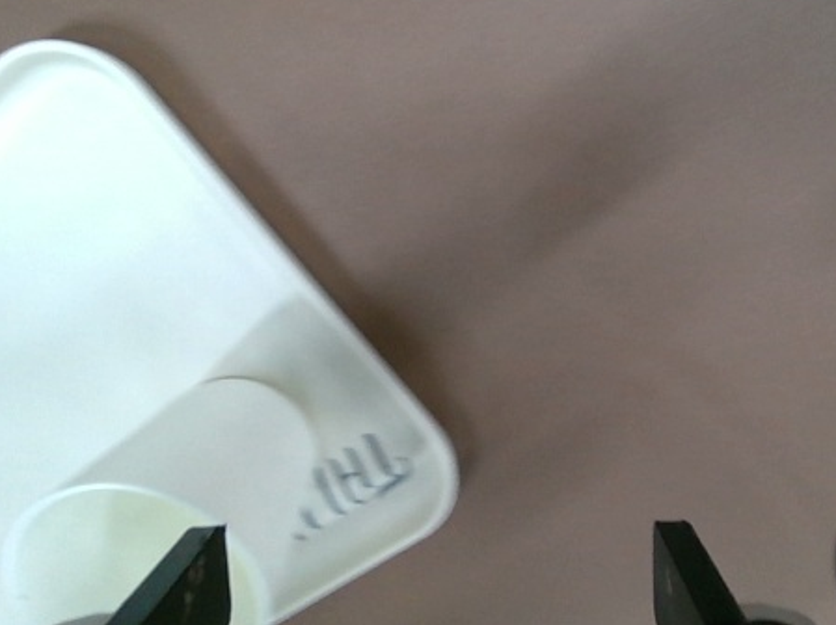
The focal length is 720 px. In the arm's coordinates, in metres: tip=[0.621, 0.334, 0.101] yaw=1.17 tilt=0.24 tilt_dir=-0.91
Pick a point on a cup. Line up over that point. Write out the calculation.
Cup: pixel (226, 456)
Where the gripper would land: (488, 347)
Error right in the image ≈ -0.076 m
Error up in the image ≈ -0.016 m
Image right, in the arm's axes = (cos(yaw), sin(yaw)) = (cos(1.17), sin(1.17)) = (0.390, 0.921)
Image up, in the arm's axes = (-sin(yaw), cos(yaw)) = (-0.921, 0.390)
Move = error right * image right + error up * image up = -0.076 * (0.390, 0.921) + (-0.016) * (-0.921, 0.390) = (-0.015, -0.076) m
Target = tip + move = (0.621, 0.334) + (-0.015, -0.076) = (0.606, 0.258) m
Length of the move = sqrt((-0.015)^2 + (-0.076)^2) = 0.077 m
Lined up to begin with (within 0.02 m)? 0.077 >= 0.02, so no
